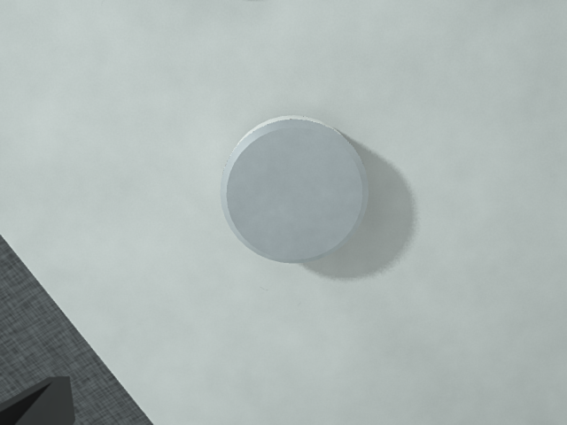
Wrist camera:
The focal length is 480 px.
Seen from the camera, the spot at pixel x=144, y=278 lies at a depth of thirty-three centimetres.
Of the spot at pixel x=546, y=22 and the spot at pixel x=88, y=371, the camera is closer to the spot at pixel x=546, y=22.
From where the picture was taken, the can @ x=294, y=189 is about twenty-seven centimetres away.
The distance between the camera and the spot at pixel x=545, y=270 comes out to thirty-two centimetres.
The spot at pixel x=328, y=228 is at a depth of twenty-eight centimetres.
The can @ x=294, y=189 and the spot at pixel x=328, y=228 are three centimetres apart.
